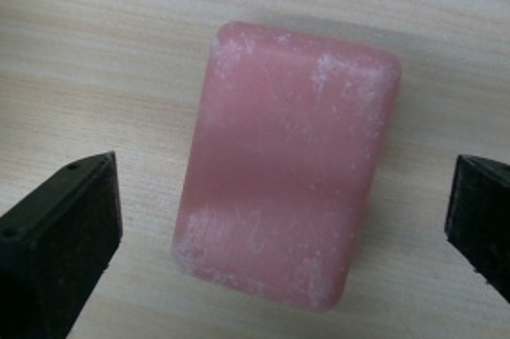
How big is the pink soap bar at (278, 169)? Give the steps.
Actual span ≈ 7.4 cm
Opposite edges: (249, 291), (312, 36)
Apparent span = √((312 - 249)² + (291 - 36)²) = 263 px
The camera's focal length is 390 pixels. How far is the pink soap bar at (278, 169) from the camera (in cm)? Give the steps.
Depth = focal length · actual span / apparent span = 390 · 7.4 / 263 = 11.0 cm
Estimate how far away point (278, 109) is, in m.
0.104
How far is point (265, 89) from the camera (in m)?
0.104
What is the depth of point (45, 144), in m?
0.151
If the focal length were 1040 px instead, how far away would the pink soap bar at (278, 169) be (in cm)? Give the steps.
Depth = focal length · actual span / apparent span = 1040 · 7.4 / 263 = 29.3 cm
